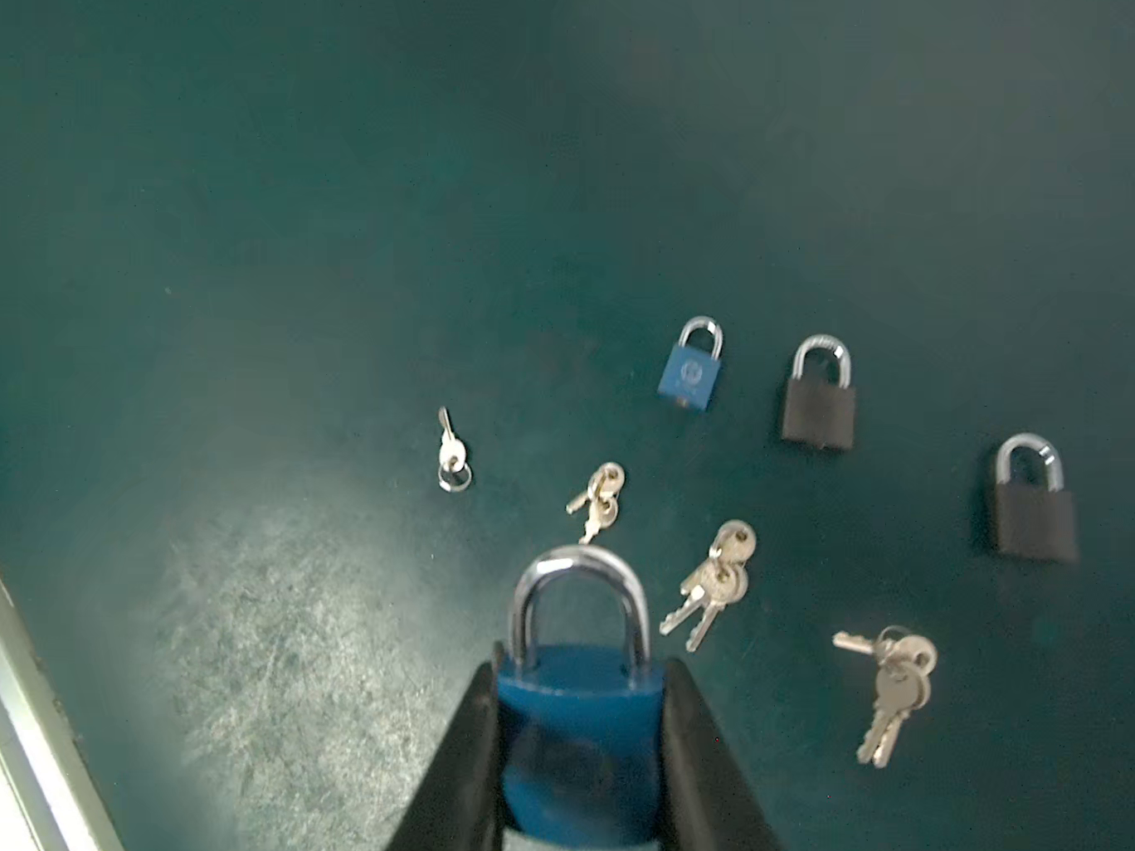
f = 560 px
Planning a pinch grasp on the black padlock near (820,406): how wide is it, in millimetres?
Roughly 31mm.
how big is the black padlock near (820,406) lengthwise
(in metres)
Around 0.053m, longest side.
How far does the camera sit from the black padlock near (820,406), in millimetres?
259mm or so.
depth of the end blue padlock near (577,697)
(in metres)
Looks like 0.076m.
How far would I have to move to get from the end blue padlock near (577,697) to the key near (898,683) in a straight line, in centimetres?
About 21.6cm apart.
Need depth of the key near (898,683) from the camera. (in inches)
It's about 9.1in away.
